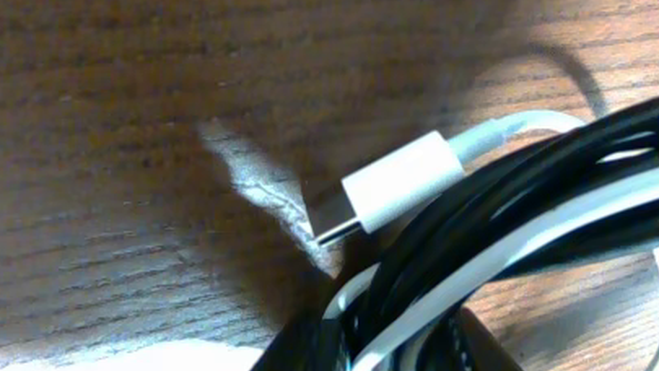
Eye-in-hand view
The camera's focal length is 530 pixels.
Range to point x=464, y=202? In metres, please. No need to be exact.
About 0.08 m
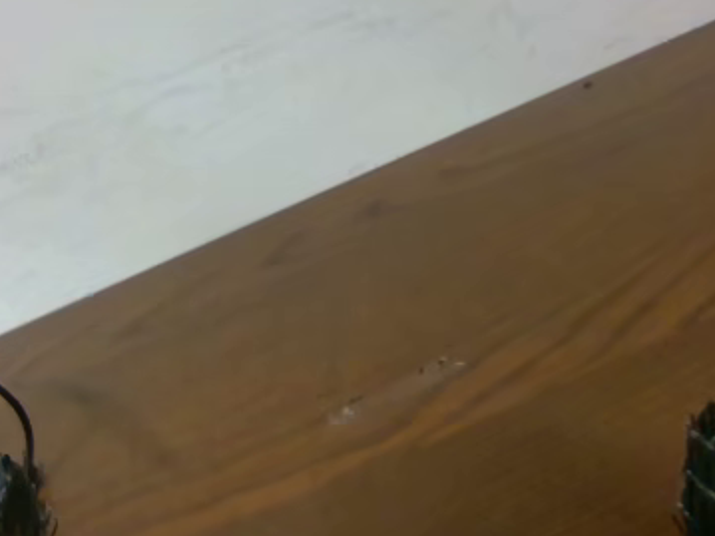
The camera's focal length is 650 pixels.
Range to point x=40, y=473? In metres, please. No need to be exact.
About 0.41 m
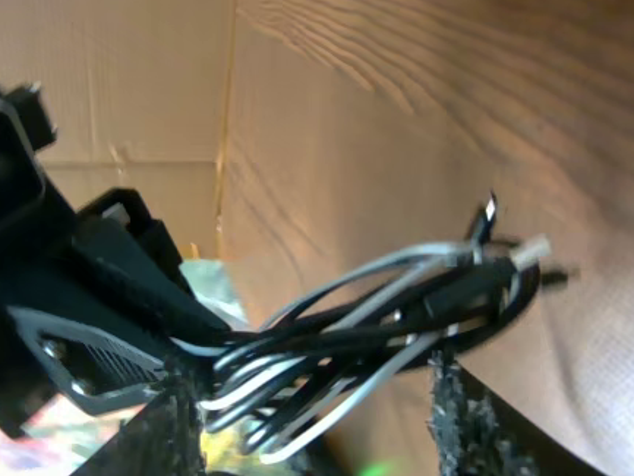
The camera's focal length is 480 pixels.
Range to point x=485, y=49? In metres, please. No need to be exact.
About 0.29 m
